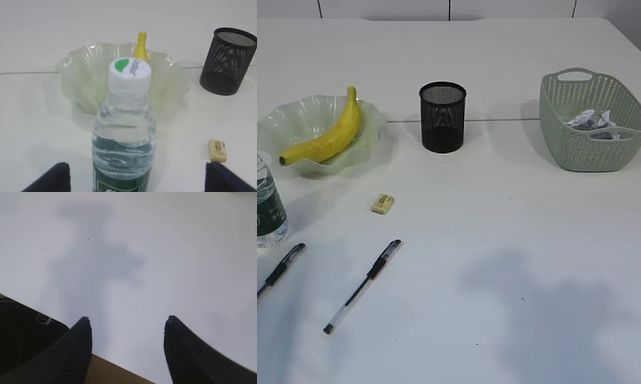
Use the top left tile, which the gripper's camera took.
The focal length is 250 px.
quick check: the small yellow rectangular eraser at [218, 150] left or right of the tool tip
right
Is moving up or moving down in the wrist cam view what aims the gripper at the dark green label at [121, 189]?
down
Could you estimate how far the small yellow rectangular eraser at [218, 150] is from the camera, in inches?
14.2 inches
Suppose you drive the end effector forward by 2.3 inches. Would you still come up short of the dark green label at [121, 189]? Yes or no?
yes
